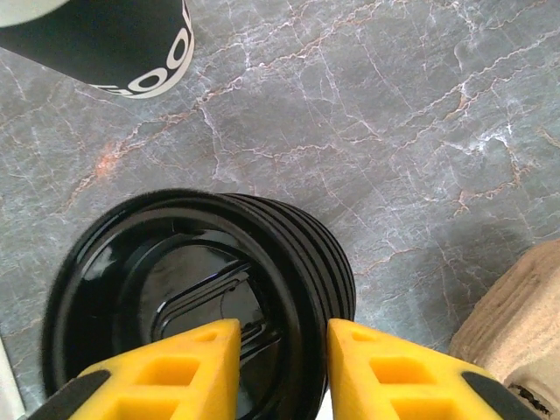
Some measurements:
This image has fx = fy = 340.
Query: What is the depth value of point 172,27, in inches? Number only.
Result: 5.8
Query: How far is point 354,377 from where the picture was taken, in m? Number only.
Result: 0.063
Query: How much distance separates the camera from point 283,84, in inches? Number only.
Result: 7.2
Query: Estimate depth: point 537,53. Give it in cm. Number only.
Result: 17.8
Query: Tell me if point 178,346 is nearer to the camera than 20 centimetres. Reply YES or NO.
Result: YES
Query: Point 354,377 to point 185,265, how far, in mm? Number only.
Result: 71
